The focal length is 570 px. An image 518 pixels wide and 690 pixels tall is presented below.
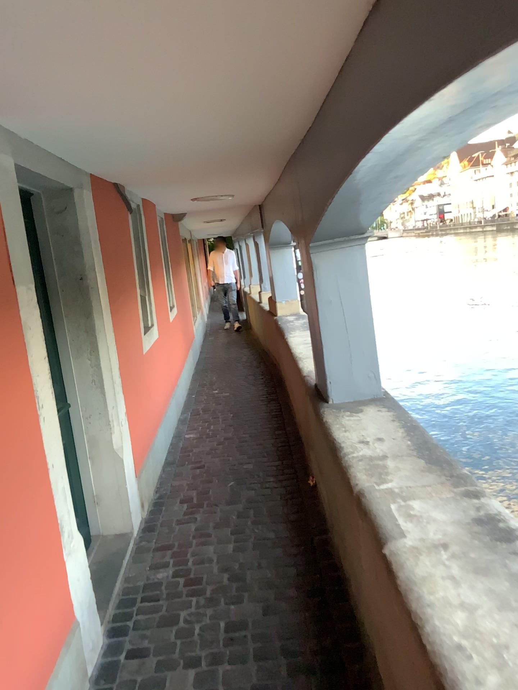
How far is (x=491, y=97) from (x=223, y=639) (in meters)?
2.09

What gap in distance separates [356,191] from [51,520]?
1558 mm

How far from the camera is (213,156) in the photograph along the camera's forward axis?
2.86 metres

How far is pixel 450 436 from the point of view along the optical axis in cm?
237

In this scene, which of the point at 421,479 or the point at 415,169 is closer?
the point at 415,169

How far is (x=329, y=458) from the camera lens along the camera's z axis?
2.39 meters

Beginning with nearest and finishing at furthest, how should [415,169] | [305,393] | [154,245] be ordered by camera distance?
[415,169], [305,393], [154,245]

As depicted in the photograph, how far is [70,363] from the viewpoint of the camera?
2.98 meters

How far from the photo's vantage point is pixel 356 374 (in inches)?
118

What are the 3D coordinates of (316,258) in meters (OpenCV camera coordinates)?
(0.31, -0.42, 3.04)

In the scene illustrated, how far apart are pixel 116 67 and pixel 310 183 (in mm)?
1228

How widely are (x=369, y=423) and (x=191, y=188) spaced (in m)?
2.38

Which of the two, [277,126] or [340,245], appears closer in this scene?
[277,126]

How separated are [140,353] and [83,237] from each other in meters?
1.31

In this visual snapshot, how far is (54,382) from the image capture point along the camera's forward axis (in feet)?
7.19

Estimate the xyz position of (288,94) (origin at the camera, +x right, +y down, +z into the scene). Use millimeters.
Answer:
(98, -770, 1812)

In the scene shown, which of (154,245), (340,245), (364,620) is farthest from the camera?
(154,245)

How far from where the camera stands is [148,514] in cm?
343

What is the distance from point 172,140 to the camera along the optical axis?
2.34 metres

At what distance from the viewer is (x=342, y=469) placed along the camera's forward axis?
7.36ft

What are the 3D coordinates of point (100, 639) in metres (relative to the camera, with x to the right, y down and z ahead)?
(-0.62, 1.19, 2.25)

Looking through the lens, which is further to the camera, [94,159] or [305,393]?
[305,393]

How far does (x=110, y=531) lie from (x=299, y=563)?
42.2 inches
